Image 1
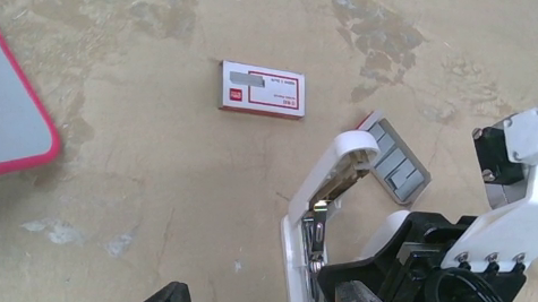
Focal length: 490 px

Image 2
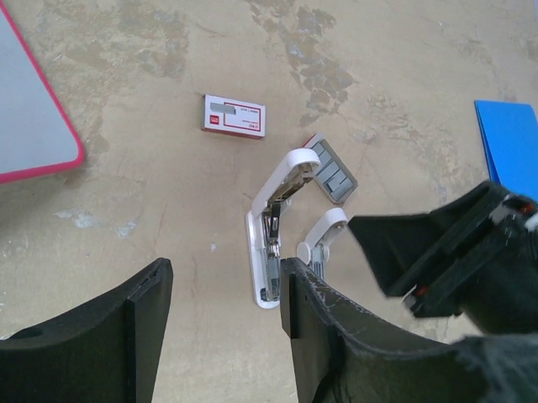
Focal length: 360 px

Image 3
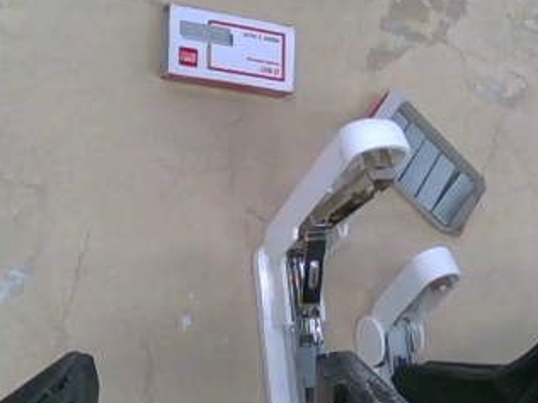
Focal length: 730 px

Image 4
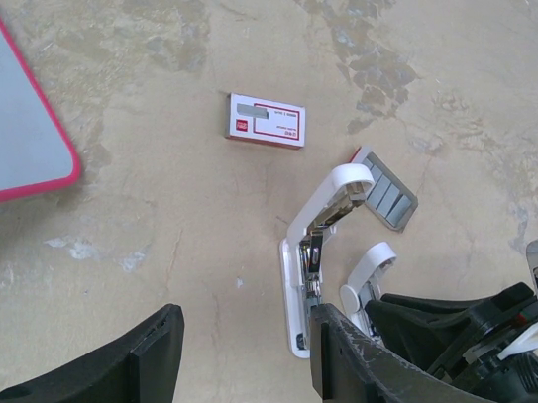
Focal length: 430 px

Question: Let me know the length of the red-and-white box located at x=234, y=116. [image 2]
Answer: About 68 millimeters, I think.

